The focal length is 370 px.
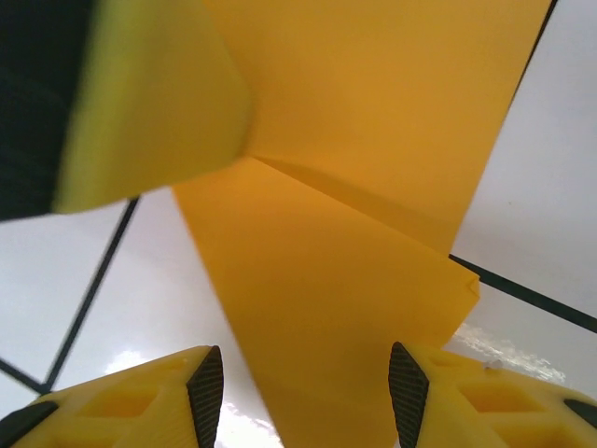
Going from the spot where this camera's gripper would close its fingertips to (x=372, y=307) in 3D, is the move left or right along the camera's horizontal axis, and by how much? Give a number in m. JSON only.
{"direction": "right", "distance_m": 0.021}

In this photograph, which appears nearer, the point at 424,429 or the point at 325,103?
the point at 424,429

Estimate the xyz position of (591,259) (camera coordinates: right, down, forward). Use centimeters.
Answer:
(8.6, 0.9, 10.7)

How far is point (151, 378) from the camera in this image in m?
0.072

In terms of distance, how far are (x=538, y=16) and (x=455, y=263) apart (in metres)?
0.081

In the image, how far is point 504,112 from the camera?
11.3 cm

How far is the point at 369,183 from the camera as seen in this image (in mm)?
118

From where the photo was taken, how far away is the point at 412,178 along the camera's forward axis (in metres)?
0.116

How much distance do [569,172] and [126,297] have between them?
148 mm

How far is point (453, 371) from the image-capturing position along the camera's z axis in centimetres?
7.2

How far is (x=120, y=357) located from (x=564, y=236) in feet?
0.484

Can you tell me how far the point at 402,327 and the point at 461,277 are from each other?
23 millimetres

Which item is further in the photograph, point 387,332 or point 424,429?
point 387,332

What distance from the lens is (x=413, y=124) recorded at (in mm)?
117

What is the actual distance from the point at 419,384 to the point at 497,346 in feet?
0.170

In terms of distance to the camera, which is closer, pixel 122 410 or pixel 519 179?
pixel 122 410

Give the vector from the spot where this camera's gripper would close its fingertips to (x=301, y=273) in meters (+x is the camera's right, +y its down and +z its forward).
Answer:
(-0.001, -0.020, 0.026)

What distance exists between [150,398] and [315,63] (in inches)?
4.26

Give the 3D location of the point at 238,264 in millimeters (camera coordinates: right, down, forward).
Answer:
(-20, 12, 122)

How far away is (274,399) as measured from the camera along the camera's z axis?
117mm

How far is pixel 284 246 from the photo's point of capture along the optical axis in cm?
12.0

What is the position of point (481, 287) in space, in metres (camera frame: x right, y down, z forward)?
(0.056, 0.018, 0.111)

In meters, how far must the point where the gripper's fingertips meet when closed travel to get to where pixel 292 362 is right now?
0.026

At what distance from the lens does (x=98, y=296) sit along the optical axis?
0.422 feet

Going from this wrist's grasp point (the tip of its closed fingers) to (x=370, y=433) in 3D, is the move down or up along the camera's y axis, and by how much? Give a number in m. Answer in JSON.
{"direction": "down", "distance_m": 0.028}
